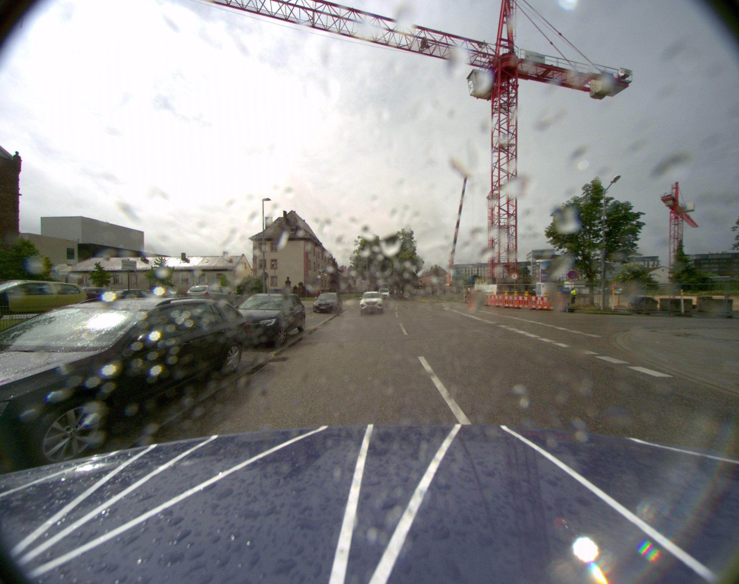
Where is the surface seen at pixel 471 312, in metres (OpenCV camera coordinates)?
(6.70, 1.20, 17.28)

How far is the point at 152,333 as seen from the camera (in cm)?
477

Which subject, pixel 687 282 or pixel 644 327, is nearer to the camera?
pixel 644 327

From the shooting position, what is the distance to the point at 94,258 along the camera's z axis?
56.2 m

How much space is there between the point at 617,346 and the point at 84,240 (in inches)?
4140

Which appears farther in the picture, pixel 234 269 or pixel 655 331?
pixel 234 269

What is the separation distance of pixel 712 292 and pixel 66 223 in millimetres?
134418

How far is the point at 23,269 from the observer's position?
27101mm

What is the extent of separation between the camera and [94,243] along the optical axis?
214 ft

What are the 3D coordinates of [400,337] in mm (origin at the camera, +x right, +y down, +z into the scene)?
(1028, 1484, 9044)

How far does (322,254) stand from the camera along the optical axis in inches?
2470

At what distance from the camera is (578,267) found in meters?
18.5

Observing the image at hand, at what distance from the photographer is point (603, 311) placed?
17772mm

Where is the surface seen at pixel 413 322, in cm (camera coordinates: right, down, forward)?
(212, 135, 1293)

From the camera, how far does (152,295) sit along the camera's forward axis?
73.2 ft

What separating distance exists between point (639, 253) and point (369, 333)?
20193 millimetres

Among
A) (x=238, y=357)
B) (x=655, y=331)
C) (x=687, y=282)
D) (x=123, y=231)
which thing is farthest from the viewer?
(x=123, y=231)

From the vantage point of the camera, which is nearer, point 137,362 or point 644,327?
point 137,362

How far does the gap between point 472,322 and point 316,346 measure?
7.35 m

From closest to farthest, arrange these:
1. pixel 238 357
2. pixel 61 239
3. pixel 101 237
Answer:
pixel 238 357 < pixel 61 239 < pixel 101 237

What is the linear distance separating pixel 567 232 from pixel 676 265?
39739 millimetres

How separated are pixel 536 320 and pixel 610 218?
1209 centimetres

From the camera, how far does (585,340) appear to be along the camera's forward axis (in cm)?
811
